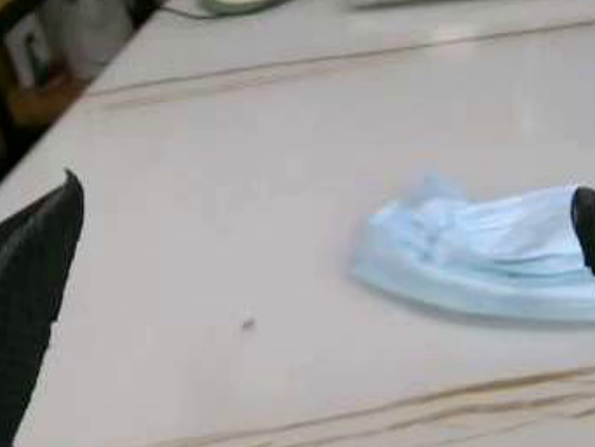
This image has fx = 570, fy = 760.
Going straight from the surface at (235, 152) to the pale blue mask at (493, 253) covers 236 millimeters.
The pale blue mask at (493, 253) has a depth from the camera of 346 millimeters.
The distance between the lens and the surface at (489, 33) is 508 millimeters.
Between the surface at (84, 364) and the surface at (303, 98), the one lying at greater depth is the surface at (303, 98).
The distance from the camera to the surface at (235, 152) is 496 millimeters.
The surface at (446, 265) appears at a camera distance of 339 millimeters.
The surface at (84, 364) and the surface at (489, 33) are 396 millimeters apart.
